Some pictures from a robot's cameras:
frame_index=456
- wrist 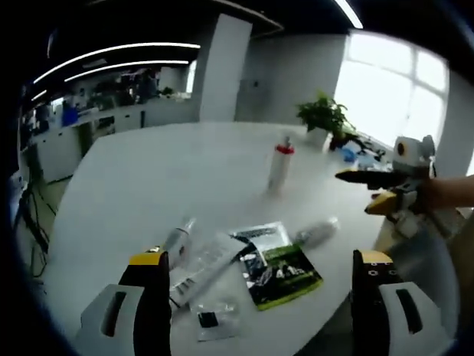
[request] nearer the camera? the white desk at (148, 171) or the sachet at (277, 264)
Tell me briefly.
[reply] That would be the sachet.
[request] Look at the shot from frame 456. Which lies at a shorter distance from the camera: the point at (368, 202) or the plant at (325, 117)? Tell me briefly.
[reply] That would be the point at (368, 202).
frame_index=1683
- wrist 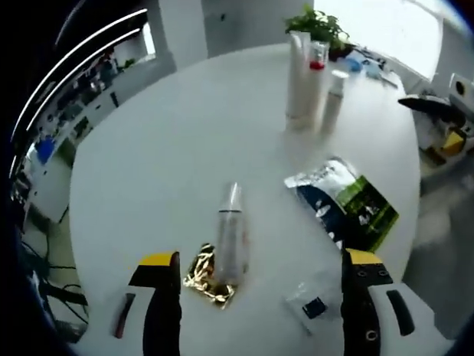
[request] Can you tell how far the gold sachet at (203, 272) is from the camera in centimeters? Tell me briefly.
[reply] I'd estimate 16.9 cm.
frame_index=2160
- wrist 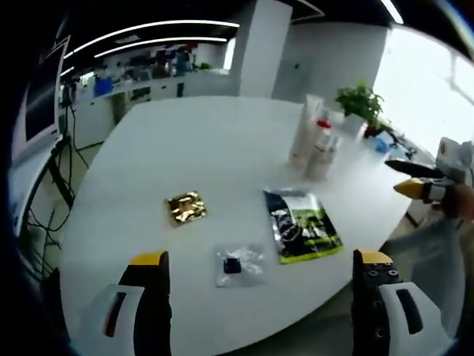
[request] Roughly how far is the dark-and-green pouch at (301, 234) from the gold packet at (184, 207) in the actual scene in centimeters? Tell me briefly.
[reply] roughly 19.9 cm
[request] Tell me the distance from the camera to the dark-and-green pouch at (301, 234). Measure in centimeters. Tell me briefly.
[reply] 23.6 cm, roughly.
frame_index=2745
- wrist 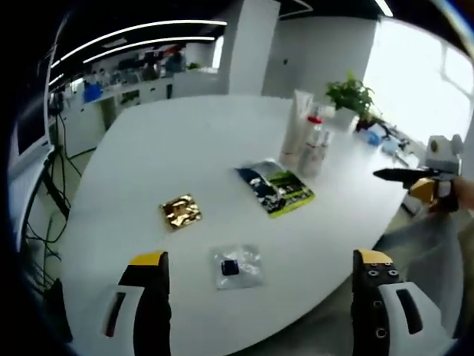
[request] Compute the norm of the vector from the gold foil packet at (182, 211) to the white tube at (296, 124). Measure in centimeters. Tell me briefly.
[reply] Just about 29.3 cm.
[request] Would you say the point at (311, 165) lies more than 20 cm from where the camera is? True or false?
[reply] true
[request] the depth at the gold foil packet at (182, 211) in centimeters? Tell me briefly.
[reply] 26.2 cm or so.
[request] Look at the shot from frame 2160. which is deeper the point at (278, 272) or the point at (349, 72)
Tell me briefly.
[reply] The point at (349, 72) sits farther back.
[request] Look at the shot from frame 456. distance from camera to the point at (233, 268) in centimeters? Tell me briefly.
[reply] Somewhere near 22.4 cm.
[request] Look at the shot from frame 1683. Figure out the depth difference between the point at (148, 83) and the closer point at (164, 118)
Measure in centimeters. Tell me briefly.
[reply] 41.5 cm.
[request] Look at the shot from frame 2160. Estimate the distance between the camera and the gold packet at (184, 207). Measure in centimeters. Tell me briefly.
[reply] The gold packet at (184, 207) sits about 26.5 cm away.
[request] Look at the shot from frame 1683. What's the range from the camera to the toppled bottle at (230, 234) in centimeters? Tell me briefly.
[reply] The depth is 16.4 cm.
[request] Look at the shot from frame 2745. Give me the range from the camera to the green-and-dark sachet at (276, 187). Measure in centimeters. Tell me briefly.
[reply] About 32.4 cm from the camera.
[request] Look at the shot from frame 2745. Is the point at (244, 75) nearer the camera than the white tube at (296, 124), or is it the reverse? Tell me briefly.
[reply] The white tube at (296, 124), it seems.
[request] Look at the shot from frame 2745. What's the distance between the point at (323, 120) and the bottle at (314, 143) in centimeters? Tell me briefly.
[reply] Roughly 70.8 cm.
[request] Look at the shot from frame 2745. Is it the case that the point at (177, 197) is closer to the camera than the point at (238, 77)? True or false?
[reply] true
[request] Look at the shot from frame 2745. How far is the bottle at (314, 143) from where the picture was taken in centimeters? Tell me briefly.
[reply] 31.6 cm, roughly.
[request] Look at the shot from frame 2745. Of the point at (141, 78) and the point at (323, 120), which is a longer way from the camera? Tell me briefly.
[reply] Looks like the point at (141, 78).
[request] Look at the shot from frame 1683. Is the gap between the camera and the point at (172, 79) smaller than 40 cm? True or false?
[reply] false
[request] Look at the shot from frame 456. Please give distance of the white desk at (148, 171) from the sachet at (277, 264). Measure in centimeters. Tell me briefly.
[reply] That's roughly 42.7 cm.
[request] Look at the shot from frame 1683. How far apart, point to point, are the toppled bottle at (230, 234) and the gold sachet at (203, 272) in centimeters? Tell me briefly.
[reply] ~6.5 cm
